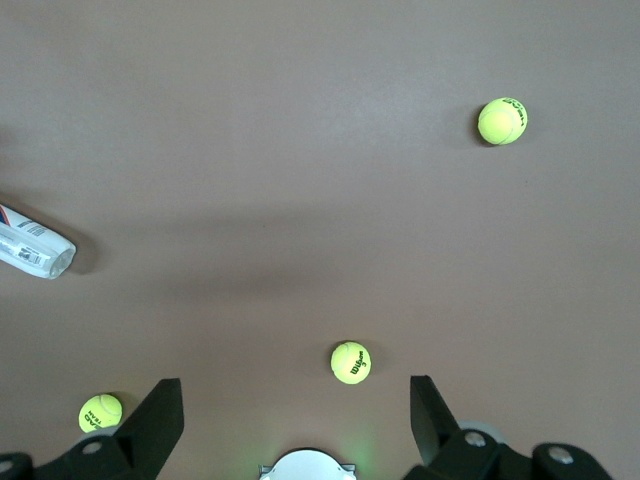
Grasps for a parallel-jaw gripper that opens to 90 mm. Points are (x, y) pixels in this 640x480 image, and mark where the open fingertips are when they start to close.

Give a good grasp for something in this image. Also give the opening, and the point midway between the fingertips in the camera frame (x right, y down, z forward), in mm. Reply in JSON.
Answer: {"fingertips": [[326, 362], [375, 358]], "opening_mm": 86, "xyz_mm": [49, 206, 669]}

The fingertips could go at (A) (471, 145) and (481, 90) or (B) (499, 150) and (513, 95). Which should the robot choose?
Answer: B

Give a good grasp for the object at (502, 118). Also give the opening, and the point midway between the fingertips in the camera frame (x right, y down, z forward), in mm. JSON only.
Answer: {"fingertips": [[497, 92], [501, 151]], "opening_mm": 86, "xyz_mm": [265, -178, 575]}

